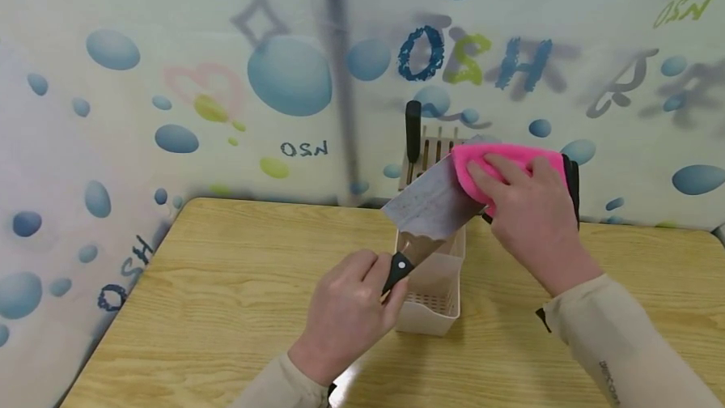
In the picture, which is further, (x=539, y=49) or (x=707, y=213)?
(x=707, y=213)

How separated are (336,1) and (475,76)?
21.8 cm

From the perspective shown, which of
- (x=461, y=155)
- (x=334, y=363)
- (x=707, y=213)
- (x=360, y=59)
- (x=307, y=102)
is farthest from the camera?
(x=707, y=213)

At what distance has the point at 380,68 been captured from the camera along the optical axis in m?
0.514

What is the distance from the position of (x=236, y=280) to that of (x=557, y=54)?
0.603 meters

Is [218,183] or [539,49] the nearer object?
[539,49]

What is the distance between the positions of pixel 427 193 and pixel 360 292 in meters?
0.164

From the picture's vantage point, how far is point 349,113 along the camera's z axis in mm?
579

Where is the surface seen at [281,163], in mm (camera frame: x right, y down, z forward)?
(-141, -79, 679)

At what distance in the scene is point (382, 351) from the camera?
564 mm

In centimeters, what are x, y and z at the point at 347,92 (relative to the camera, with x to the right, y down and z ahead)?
(-2.2, -17.6, 54.6)

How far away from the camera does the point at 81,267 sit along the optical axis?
21.59 inches

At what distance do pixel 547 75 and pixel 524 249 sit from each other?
0.952 feet

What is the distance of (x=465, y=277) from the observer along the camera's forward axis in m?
0.624

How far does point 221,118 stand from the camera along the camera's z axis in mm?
618

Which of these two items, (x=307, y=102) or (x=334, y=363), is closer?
(x=334, y=363)

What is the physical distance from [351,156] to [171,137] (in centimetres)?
30.0

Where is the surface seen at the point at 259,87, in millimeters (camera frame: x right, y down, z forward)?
(-147, -187, 556)

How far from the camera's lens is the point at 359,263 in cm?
37.5

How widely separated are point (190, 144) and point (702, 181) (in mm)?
821

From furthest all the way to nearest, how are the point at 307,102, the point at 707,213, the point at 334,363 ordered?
1. the point at 707,213
2. the point at 307,102
3. the point at 334,363

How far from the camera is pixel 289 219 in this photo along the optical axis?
2.404ft

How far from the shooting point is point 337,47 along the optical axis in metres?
0.488
